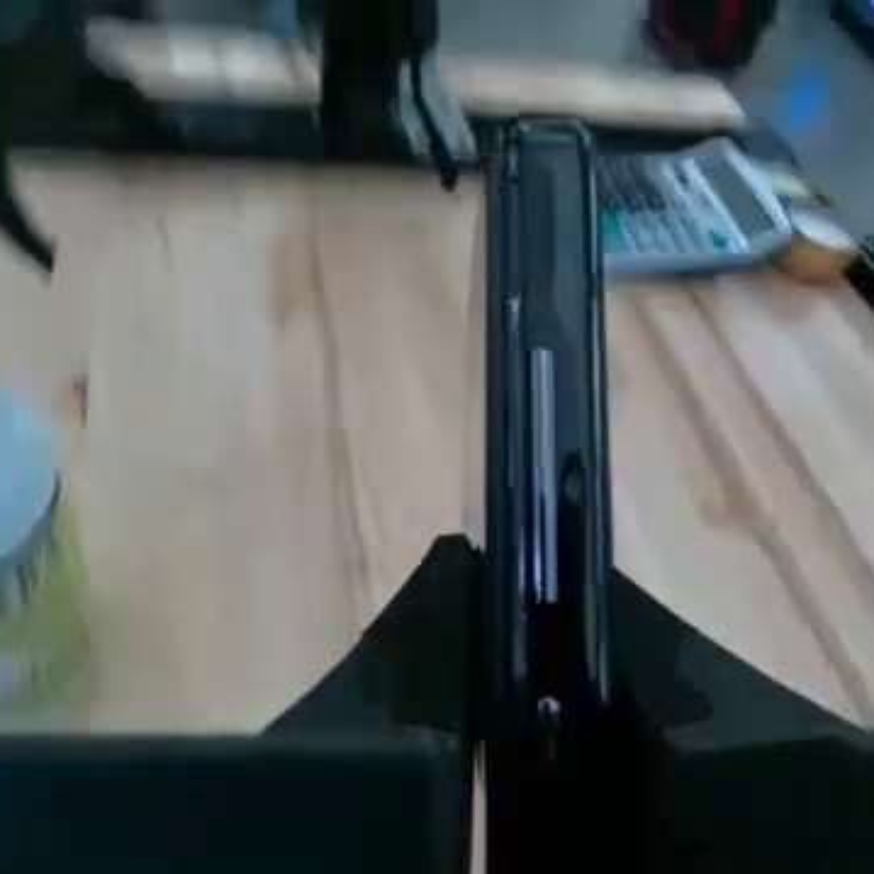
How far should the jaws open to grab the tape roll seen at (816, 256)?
1.9 inches
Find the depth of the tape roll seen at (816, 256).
22.2 inches
